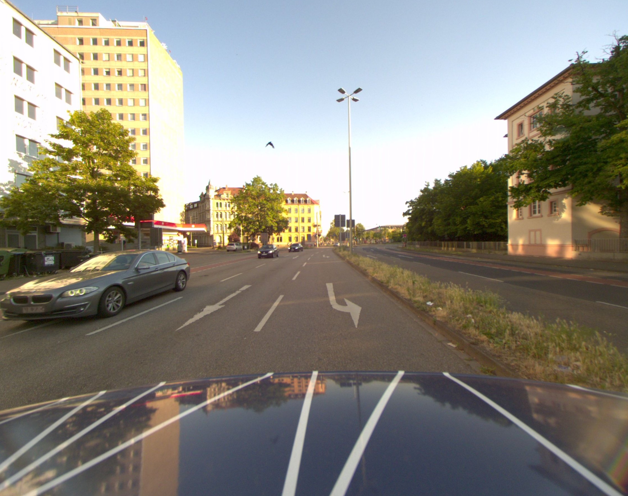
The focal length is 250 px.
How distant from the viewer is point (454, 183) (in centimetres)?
3121

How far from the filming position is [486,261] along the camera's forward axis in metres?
19.8

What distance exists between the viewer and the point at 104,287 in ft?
18.5

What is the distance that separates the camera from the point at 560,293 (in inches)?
298

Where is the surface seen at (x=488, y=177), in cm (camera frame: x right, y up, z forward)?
(2016, 821, 2916)

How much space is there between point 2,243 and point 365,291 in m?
24.5

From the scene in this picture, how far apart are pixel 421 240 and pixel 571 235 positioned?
135ft

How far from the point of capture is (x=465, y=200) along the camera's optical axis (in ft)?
97.0

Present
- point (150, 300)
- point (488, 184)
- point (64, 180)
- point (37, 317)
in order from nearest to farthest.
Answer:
1. point (37, 317)
2. point (150, 300)
3. point (64, 180)
4. point (488, 184)

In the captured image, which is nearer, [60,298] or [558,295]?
[60,298]

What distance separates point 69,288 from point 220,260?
20664 mm

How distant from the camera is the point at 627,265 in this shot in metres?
13.8

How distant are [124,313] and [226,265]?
1375 centimetres

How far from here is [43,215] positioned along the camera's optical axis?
1465 centimetres

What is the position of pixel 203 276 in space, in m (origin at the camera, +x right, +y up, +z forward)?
(-5.88, -1.51, 13.58)

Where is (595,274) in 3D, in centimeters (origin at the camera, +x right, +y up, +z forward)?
(1326, -126, 1190)

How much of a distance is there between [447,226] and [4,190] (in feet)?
136

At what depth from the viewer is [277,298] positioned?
7.73m

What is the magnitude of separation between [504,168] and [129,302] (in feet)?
72.2

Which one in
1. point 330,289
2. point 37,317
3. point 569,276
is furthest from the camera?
point 569,276

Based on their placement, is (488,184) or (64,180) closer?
(64,180)

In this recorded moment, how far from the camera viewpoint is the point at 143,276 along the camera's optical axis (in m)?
6.80

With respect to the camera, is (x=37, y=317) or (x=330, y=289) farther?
(x=330, y=289)
